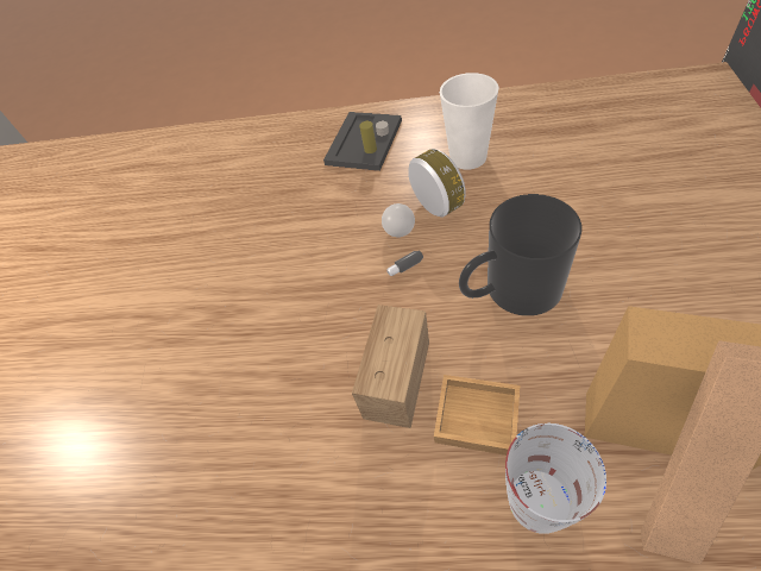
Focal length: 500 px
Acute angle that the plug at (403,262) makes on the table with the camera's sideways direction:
31 degrees
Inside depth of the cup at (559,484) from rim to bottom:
9.6 centimetres
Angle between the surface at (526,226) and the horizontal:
89 degrees
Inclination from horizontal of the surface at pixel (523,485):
0 degrees
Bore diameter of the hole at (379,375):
1.1 centimetres
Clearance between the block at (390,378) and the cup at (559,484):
10.2 centimetres
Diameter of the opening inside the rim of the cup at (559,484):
6.9 centimetres
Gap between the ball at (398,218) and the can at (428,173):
2.8 centimetres
